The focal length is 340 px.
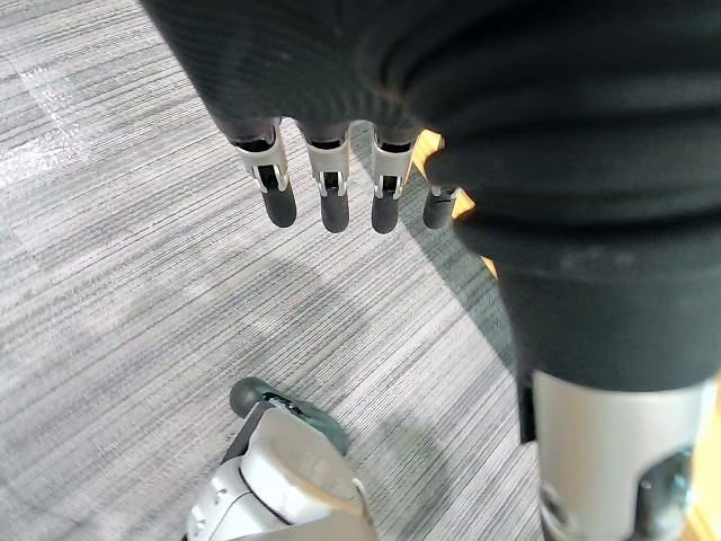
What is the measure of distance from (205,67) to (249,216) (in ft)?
1.571

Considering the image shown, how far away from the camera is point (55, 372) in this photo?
0.415m

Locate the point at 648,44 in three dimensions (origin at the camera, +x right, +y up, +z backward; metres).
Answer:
(0.033, 0.028, -0.040)

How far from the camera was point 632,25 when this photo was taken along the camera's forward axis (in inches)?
1.56

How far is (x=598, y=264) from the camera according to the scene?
0.050 m

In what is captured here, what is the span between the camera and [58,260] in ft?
1.447

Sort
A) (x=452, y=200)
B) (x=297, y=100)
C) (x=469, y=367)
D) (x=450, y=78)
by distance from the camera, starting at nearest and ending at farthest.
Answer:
(x=450, y=78) < (x=297, y=100) < (x=452, y=200) < (x=469, y=367)

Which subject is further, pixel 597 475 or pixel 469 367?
pixel 469 367

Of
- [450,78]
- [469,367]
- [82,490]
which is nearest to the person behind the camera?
[450,78]

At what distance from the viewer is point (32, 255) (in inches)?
17.07

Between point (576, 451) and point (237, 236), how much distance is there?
521mm

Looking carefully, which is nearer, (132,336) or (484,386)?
(132,336)

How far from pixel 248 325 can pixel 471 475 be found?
41.7 cm

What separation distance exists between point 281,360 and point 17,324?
1.053 feet

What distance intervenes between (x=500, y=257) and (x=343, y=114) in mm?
53

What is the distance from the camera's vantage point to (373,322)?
548mm

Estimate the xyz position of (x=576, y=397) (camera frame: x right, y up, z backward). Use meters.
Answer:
(0.037, -0.021, -0.061)

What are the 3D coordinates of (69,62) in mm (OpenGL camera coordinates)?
(-451, 326, -499)

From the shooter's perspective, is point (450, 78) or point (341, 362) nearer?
point (450, 78)

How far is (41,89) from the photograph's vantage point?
0.479m

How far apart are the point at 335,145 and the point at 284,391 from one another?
42.5cm

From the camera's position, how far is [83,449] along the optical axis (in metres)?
0.408

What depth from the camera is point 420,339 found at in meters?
0.565
